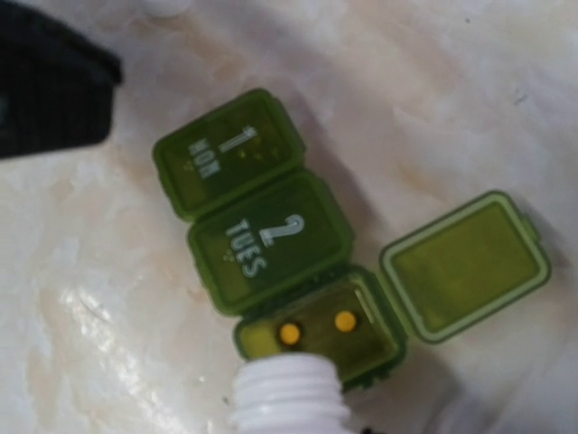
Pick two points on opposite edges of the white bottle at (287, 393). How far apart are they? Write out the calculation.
Real size ≈ 2.1 cm
Edge pixels: (234, 393), (340, 393)
Size in the image = 340 - 234 = 106 px
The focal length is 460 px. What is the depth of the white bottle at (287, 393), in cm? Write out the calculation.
Distance from the camera = focal length · real size / size in the image = 460 · 2.1 / 106 = 9.1 cm
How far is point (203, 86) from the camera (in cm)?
16.6
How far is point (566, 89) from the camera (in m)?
0.143
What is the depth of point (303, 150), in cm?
12.9
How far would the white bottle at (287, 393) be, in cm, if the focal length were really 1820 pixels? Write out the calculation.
Distance from the camera = focal length · real size / size in the image = 1820 · 2.1 / 106 = 36.1 cm
